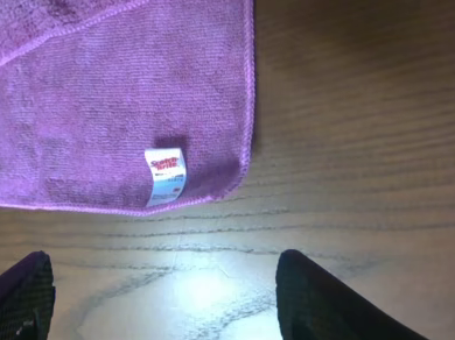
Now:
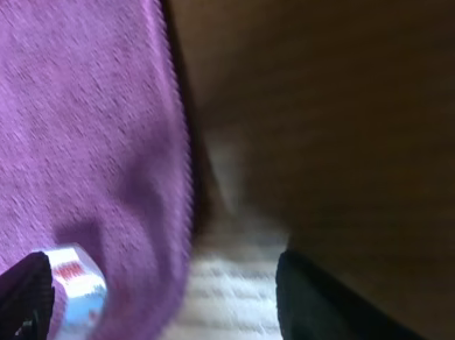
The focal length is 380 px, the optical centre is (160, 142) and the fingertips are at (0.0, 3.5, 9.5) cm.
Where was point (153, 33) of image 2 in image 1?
[247, 40]
